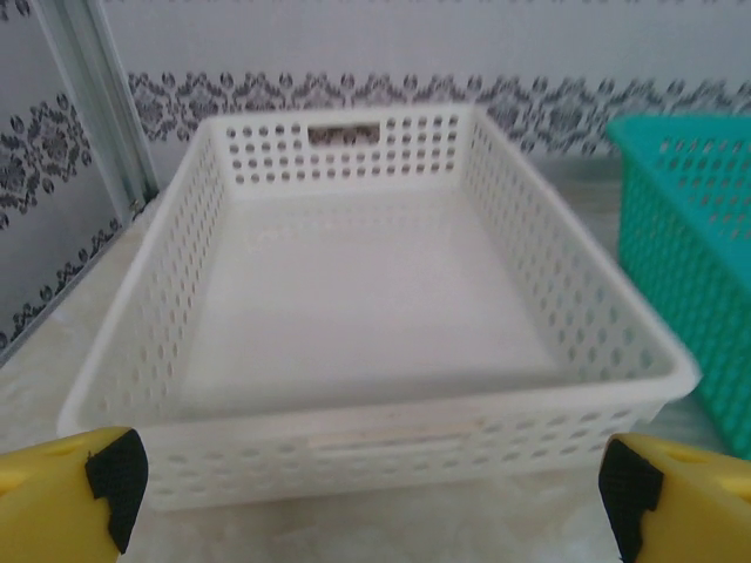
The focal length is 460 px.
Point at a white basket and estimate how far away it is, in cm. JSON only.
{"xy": [387, 310], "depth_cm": 33.3}
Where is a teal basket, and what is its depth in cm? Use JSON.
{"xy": [684, 251], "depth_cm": 25.5}
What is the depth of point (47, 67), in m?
0.405
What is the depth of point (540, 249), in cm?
30.8
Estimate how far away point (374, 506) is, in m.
0.228
